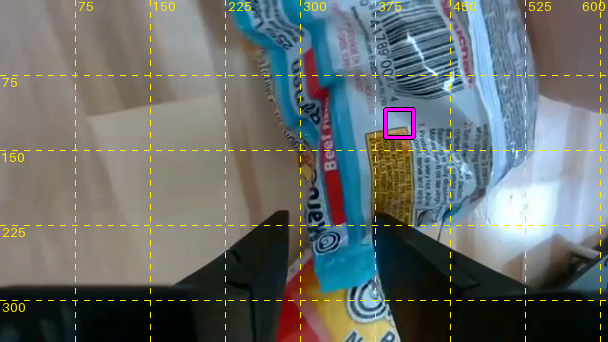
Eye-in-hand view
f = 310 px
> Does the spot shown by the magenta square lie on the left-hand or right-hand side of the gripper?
I'm going with right.
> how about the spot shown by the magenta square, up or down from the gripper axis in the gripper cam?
Up, in its own frame.
